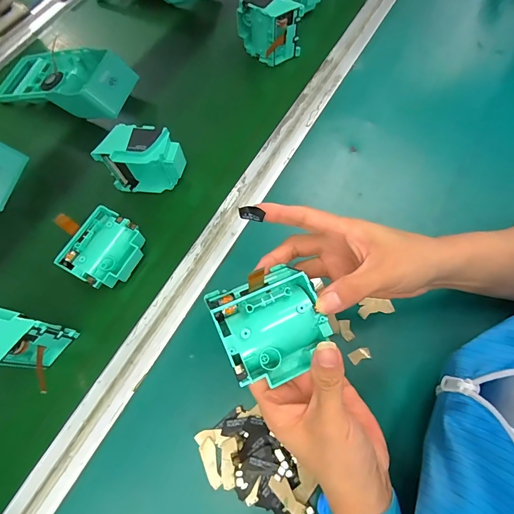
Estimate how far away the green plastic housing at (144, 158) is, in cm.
38.9
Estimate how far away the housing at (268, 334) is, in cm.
25.7
